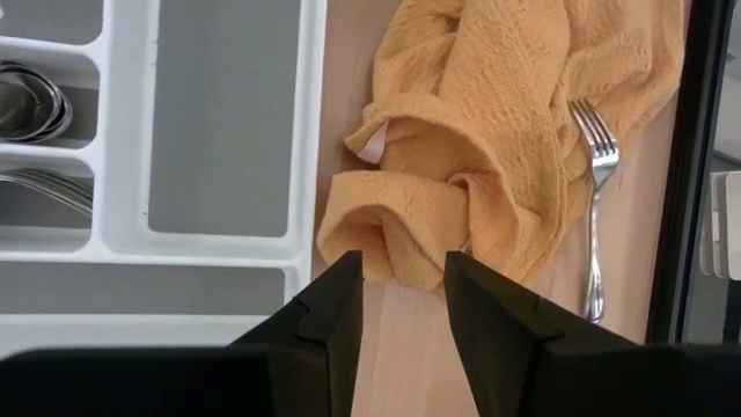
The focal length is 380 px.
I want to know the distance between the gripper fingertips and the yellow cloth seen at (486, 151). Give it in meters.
The gap is 0.129 m.
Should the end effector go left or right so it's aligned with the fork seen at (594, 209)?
Right, I think.
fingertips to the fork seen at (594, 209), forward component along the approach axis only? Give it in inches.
8.0 in ahead.
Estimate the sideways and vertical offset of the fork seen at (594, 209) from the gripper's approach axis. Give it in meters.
Go 0.183 m to the right and 0.057 m down.
